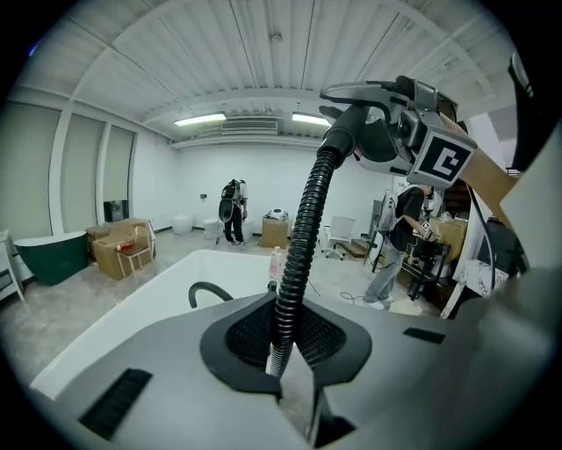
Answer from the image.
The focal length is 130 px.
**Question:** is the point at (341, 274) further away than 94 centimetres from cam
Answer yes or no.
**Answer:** yes

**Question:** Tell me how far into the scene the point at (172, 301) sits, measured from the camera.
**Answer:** Approximately 68 centimetres.

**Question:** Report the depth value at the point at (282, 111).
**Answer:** Roughly 225 centimetres from the viewpoint.

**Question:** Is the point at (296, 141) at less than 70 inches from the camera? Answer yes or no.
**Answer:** no

